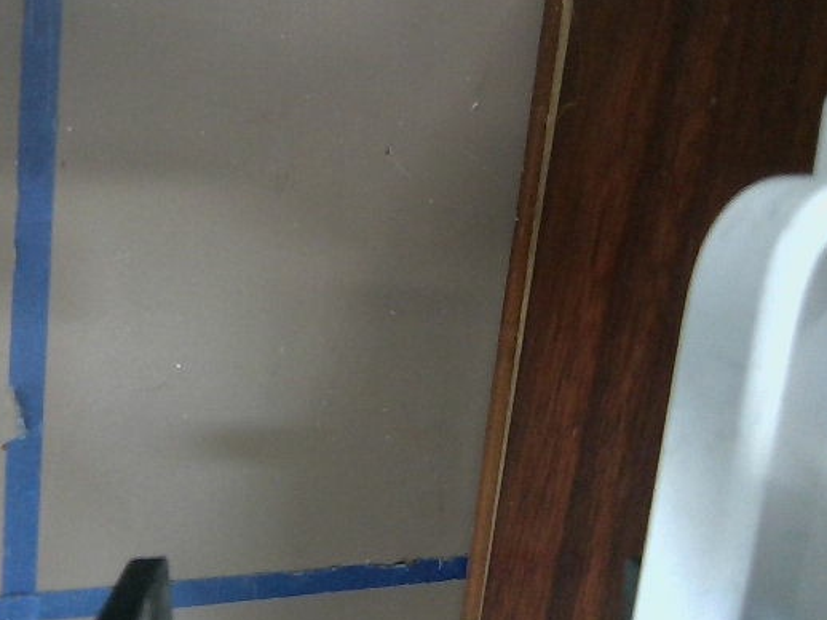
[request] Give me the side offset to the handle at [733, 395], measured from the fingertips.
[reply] right: 5.5 centimetres
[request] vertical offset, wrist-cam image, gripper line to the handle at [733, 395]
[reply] up: 4.5 centimetres
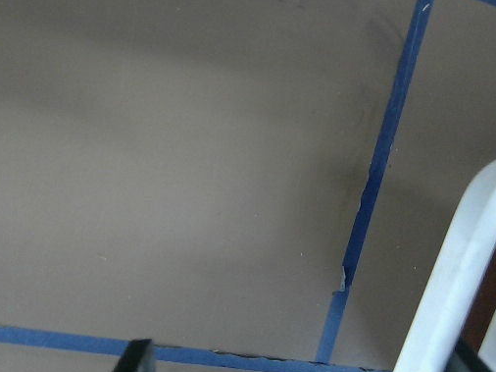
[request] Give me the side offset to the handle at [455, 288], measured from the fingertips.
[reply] right: 4.7 centimetres
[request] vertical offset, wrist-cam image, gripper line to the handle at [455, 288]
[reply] up: 2.9 centimetres
